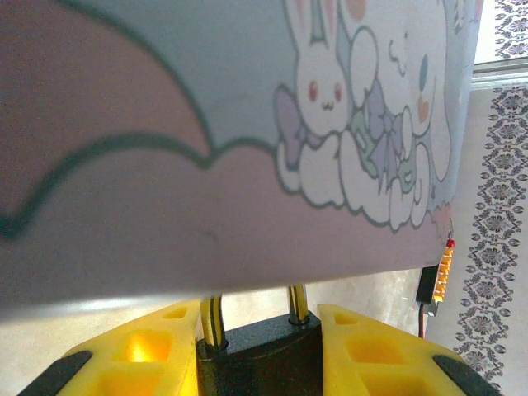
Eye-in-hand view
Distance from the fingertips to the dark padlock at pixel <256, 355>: 2.2 cm.
